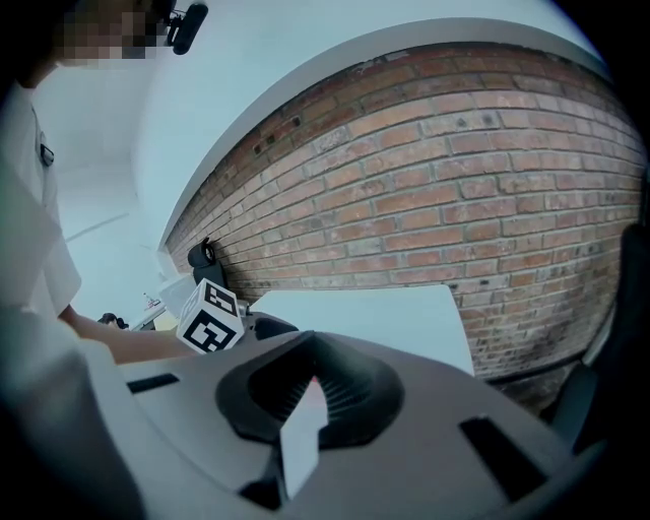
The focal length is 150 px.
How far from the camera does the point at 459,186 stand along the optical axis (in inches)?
11.55

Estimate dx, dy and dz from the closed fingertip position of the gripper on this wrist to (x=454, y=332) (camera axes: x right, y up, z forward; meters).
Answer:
(0.292, -0.108, 0.148)

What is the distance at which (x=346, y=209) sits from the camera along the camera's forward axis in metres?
0.453

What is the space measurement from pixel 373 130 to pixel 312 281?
560 millimetres

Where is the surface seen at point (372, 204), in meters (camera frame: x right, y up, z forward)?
(0.140, 0.155, 0.415)

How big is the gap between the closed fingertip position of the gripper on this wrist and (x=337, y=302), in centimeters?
43.4

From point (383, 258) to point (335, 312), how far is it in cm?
23.0

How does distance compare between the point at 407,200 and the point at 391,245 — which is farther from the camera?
the point at 391,245

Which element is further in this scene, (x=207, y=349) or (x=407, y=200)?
(x=407, y=200)

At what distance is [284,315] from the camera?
0.547 metres

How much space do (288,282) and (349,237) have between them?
0.370 metres

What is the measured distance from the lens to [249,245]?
0.714 metres

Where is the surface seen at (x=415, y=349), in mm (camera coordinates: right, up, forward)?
(193, -191, 265)

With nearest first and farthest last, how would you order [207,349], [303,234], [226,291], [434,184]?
[207,349], [226,291], [434,184], [303,234]

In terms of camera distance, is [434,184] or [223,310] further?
[434,184]

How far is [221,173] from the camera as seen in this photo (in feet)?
1.975

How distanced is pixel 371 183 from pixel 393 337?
0.403m

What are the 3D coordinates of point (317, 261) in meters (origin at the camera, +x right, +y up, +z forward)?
(-0.022, -0.011, 0.578)

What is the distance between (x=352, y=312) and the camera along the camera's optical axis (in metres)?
0.452

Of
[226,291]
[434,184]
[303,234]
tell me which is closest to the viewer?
[226,291]

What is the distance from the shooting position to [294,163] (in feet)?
1.492

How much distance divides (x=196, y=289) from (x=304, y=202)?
0.415 metres

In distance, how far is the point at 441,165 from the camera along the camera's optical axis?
0.294 metres

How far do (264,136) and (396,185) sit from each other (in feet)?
1.580

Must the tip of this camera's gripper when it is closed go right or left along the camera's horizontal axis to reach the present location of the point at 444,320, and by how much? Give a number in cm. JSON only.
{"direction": "right", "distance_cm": 29.5}

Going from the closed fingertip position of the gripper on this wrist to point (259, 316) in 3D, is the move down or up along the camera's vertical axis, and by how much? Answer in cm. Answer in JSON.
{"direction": "down", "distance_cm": 5.7}

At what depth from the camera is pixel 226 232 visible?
75.6 cm
